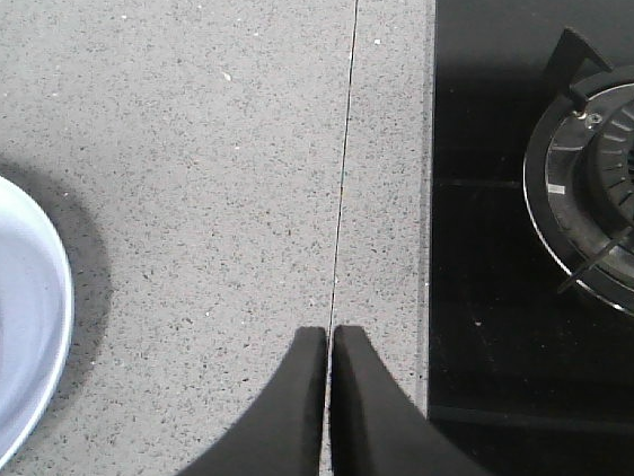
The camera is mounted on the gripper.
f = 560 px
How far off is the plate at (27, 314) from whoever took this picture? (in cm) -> That's 35.2 cm.
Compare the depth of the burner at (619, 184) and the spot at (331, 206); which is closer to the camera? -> The burner at (619, 184), it seems.
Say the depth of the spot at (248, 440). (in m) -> Approximately 0.075 m.
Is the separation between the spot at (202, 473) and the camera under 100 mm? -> Yes.
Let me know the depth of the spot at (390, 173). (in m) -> Approximately 0.381 m.
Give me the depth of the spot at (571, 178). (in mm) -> It's about 348 mm away.
